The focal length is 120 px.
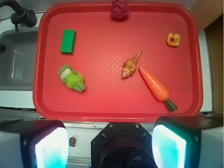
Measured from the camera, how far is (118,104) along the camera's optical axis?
10.71 inches

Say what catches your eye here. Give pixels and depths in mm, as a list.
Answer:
- duck (173, 39): 275 mm
- tray (115, 108): 271 mm

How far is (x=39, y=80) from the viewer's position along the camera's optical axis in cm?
28.1

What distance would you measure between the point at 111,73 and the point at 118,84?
32 mm

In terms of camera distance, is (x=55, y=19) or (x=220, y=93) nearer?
(x=220, y=93)

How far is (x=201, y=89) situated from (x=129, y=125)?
0.618 ft

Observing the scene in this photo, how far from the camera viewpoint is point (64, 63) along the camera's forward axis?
0.947 feet

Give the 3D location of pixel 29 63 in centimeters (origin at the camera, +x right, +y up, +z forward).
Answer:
(-21.3, 6.0, 30.7)

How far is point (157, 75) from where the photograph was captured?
27.4 cm

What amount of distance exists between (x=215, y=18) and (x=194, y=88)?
162mm

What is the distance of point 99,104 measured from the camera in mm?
274

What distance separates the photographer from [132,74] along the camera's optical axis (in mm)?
277

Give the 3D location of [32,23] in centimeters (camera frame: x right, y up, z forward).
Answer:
(-20.7, 17.4, 30.2)

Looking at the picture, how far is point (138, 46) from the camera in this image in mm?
284

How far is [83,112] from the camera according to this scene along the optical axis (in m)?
0.275

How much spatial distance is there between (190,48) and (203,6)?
0.104m
